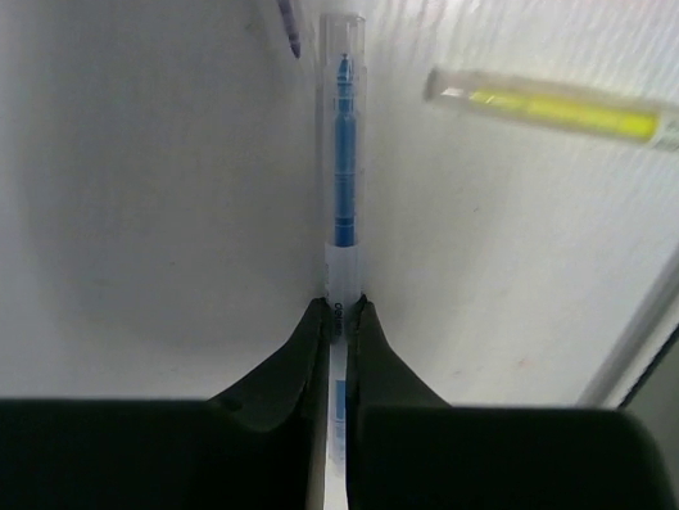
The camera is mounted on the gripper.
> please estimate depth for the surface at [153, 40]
Depth: 108 mm.
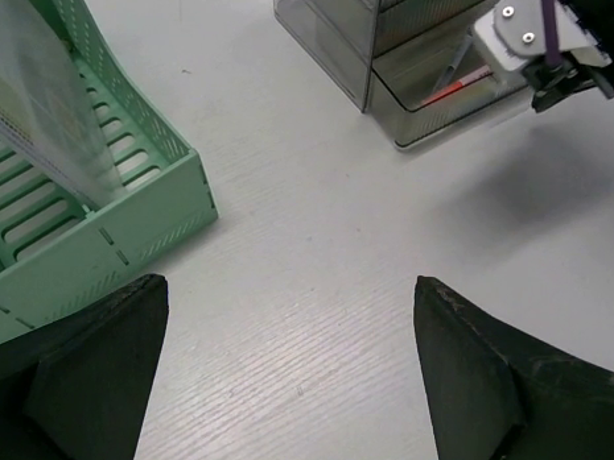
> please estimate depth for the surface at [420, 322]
Depth: 141 mm.
